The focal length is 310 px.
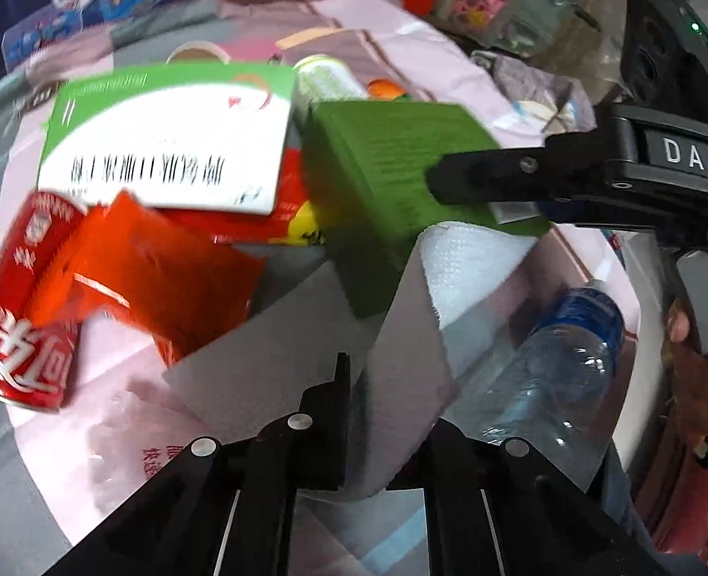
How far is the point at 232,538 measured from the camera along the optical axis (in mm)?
40

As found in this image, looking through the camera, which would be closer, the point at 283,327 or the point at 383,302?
the point at 383,302

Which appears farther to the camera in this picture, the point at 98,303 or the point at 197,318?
the point at 197,318

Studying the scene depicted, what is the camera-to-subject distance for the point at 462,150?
128mm

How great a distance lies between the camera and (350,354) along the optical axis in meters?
0.146

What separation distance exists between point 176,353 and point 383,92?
0.668ft

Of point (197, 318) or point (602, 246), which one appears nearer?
point (197, 318)

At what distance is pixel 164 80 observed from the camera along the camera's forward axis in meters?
0.099

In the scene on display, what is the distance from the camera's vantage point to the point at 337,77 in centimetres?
16.8

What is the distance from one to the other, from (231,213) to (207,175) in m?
0.031

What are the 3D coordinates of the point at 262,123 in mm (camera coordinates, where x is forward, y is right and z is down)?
(116, -40, -71)

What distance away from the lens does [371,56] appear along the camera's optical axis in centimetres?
29.2

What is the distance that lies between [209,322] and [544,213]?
16.3cm

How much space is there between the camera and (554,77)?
0.486 metres

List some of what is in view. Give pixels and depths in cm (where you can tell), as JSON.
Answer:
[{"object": "red cola can", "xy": [25, 312]}, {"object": "green carton", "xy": [390, 172], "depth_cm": 11.1}, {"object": "white paper towel", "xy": [405, 341]}, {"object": "orange wrapper", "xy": [155, 281], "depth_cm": 10.0}, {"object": "blue label", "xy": [585, 314], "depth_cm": 13.0}]

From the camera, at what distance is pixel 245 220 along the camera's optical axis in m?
0.150

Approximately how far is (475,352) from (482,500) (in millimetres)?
126

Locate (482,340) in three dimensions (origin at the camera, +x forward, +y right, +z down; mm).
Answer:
(172, 77, 32)
